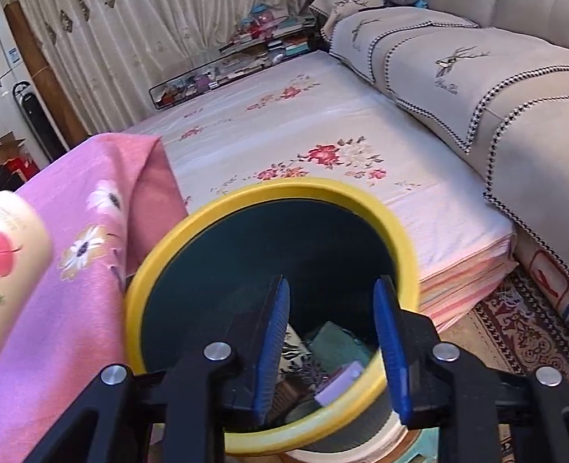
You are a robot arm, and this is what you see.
When the point at (x=419, y=232) and the point at (x=561, y=151) are compared by camera distance, the farther is the point at (x=419, y=232).
When the point at (x=190, y=179) and the point at (x=191, y=30) are compared by camera distance, the farther is the point at (x=191, y=30).
When the point at (x=276, y=447) and the point at (x=345, y=123) are compared by camera distance, the farther is the point at (x=345, y=123).
The camera depth at the point at (x=178, y=10) is 2.25 meters.
The distance of the point at (x=561, y=151) from the point at (x=190, y=179) is about 1.32 meters.
